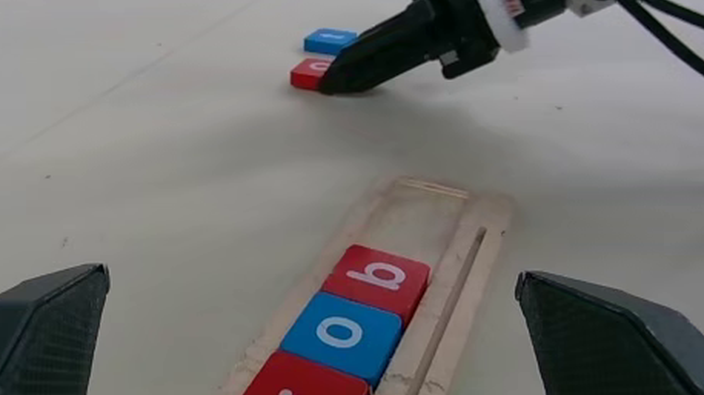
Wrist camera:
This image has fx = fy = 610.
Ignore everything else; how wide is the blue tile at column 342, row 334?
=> 3.1 cm.
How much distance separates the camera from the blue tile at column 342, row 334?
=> 18.6 cm.
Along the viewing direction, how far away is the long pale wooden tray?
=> 24.7 cm.
